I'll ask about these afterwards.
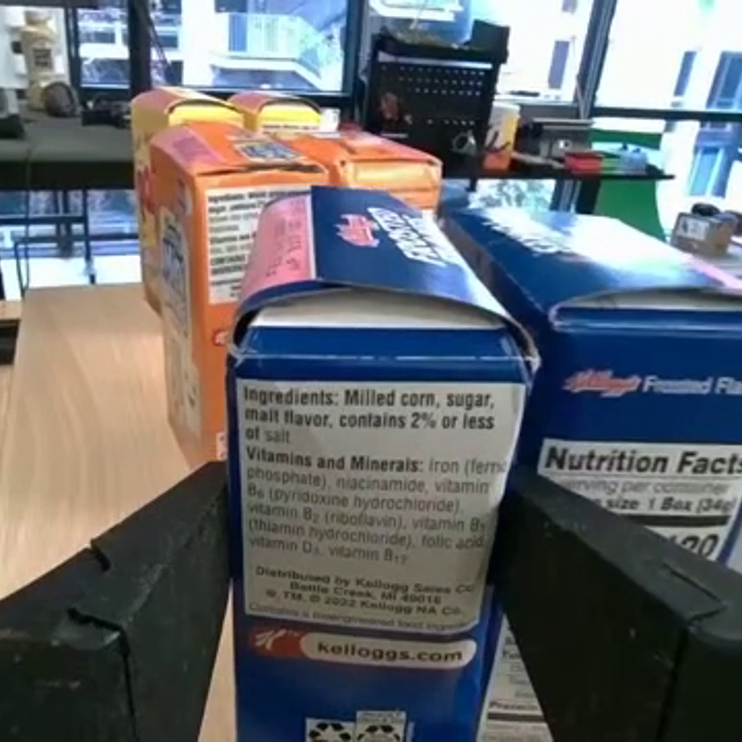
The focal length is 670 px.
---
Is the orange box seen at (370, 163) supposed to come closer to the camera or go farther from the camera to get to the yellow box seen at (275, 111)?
farther

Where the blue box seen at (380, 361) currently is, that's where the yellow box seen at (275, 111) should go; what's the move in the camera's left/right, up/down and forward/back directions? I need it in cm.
2.5 right, then 13.9 down, then 28.1 back

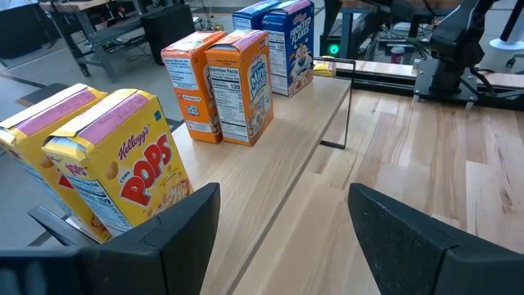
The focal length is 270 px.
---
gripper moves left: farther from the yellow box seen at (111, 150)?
No.

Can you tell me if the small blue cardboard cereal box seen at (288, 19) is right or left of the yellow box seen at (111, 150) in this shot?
right

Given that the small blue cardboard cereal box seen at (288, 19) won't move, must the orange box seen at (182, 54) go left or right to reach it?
right

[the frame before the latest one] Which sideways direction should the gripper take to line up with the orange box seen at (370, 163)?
right

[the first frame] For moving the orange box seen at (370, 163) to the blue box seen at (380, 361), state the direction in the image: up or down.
down

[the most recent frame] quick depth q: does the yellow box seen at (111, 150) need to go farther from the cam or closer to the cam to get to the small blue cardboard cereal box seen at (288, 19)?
farther

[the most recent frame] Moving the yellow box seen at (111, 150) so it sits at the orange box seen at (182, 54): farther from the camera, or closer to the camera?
farther

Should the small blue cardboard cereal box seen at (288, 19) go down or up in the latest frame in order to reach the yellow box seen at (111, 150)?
down

